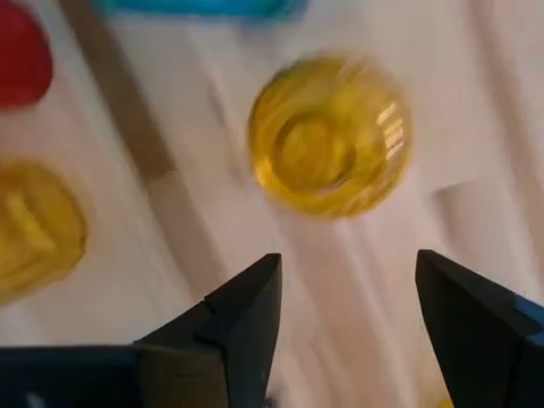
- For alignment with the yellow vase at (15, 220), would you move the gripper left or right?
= left
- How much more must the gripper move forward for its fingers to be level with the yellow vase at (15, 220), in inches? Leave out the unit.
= 2.0
